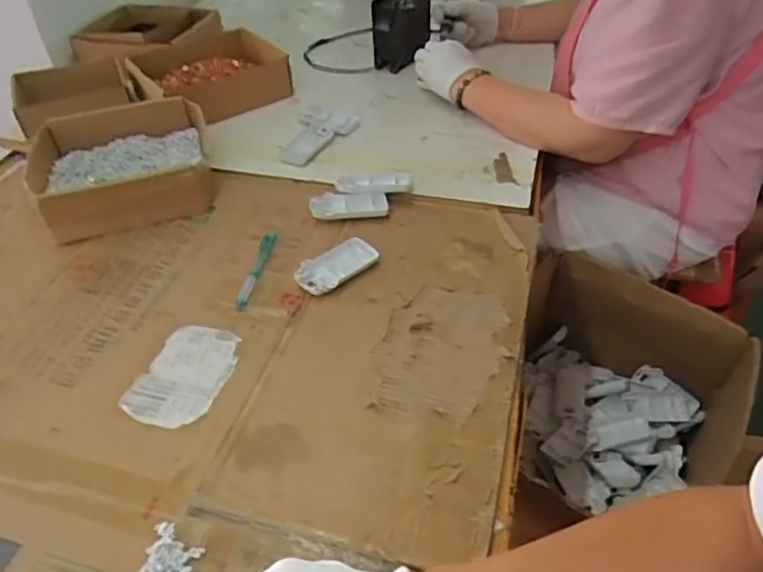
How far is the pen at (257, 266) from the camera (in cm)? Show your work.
Edges: (272, 231), (239, 310)
Actual size across the line of sight ~ 9.9 cm
Size in pixels = sqrt((272 - 239)**2 + (310 - 231)**2) = 86 px
Focal length ~ 620 px
Depth = focal length * actual size / size in pixels = 620 * 9.9 / 86 = 71.4 cm
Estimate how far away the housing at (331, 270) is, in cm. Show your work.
Edges: (298, 286), (375, 248)
Actual size across the line of sight ~ 9.7 cm
Size in pixels = sqrt((375 - 298)**2 + (286 - 248)**2) = 86 px
Depth = focal length * actual size / size in pixels = 620 * 9.7 / 86 = 69.9 cm
